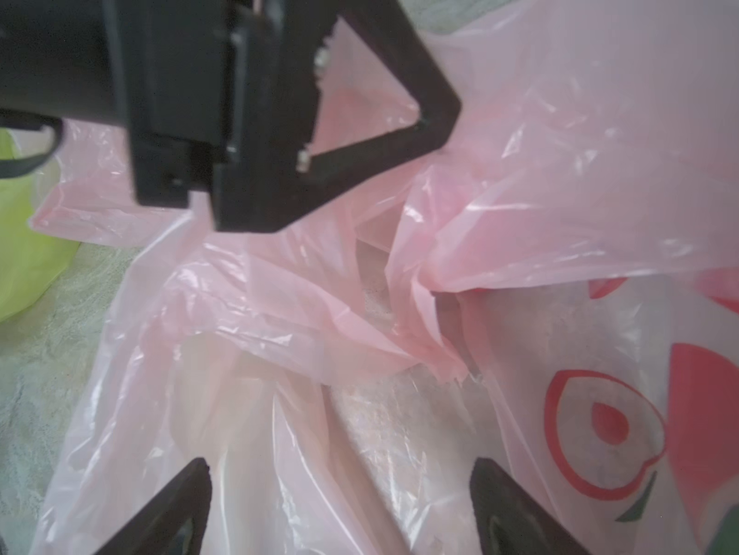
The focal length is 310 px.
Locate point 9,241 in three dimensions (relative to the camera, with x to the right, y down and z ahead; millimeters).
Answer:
(-337, -32, 260)

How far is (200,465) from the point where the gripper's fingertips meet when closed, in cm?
4.1

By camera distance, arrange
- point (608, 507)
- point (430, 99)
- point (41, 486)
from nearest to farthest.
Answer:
point (430, 99)
point (608, 507)
point (41, 486)

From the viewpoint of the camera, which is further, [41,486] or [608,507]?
[41,486]

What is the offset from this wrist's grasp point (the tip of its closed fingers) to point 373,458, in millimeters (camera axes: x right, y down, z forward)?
(10, 39, 76)

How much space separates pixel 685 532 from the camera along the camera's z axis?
0.13 metres

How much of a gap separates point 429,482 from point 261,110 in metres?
0.17

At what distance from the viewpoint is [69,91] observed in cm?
7.4

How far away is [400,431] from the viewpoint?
0.17 m

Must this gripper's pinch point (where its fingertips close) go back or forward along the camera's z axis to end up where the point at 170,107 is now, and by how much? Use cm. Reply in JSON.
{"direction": "back", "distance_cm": 1.8}

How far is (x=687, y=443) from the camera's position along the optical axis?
0.455ft

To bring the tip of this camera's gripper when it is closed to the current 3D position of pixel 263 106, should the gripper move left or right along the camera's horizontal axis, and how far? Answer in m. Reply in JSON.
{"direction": "left", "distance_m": 0.020}

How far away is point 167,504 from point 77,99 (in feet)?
0.32

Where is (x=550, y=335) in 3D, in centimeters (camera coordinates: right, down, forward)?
(9.0, 2.8, 16.5)

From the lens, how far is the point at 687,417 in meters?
0.14

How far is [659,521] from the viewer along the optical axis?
13.3cm

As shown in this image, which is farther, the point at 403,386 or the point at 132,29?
the point at 403,386

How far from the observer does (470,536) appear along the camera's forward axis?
0.485 feet

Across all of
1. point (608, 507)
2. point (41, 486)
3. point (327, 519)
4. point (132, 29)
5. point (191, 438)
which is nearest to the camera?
point (132, 29)

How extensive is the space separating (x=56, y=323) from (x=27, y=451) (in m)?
0.11

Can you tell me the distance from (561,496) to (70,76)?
22.2 centimetres

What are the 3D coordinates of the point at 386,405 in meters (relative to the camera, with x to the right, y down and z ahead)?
(0.009, 0.068, 0.176)

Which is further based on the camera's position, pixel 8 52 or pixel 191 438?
pixel 191 438

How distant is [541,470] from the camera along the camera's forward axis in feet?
0.49

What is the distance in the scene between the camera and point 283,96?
0.08m

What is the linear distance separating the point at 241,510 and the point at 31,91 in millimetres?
206
